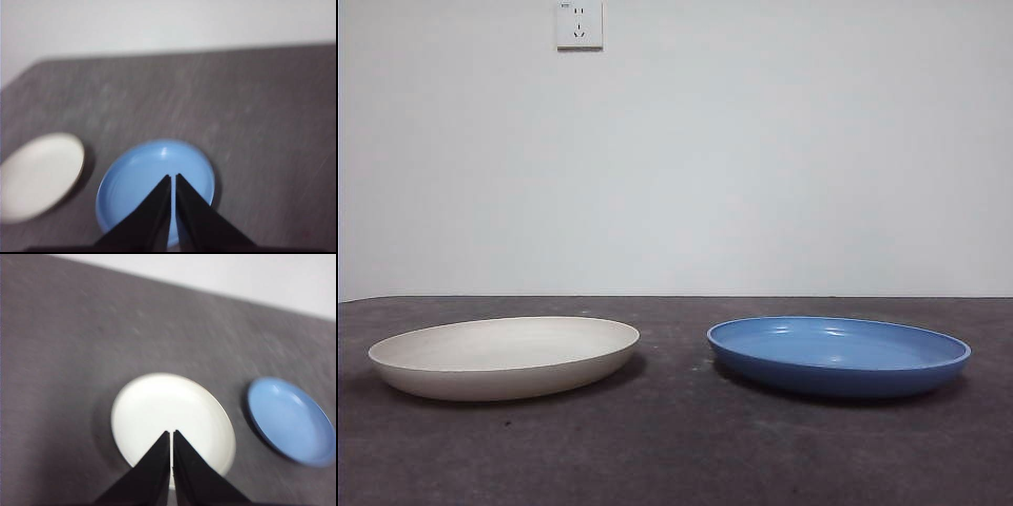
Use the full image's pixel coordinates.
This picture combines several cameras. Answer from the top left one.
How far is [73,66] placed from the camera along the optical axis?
2.704 feet

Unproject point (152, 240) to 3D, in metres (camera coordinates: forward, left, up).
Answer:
(0.073, 0.006, -0.035)

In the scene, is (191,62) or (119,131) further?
(191,62)

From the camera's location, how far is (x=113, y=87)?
68.0 centimetres

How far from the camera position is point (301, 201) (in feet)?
1.160

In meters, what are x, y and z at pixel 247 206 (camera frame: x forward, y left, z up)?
(0.365, -0.116, -0.125)

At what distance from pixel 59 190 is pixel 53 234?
0.080 metres

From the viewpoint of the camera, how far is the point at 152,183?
423 mm

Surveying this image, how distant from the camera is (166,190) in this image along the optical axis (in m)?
0.102

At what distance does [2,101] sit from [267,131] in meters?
0.779

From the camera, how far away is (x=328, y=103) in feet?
1.559

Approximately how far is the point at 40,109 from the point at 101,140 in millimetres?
266

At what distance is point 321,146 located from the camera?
0.412 meters

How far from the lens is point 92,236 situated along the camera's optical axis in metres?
0.382

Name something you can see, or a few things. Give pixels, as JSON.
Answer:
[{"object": "blue plate", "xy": [156, 181]}]

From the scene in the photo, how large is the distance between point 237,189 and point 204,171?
0.060 metres

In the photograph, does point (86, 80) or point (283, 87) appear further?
point (86, 80)
